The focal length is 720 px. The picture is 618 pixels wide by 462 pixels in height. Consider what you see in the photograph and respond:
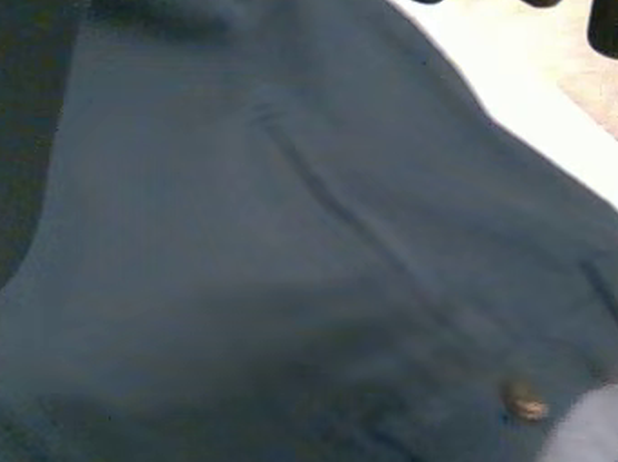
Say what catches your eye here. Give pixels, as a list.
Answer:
- small button (522, 399)

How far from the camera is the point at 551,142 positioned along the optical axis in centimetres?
66.9

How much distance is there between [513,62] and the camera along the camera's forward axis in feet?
2.48

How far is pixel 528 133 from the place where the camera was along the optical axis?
26.32 inches

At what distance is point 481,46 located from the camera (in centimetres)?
75.4

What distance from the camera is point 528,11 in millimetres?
752
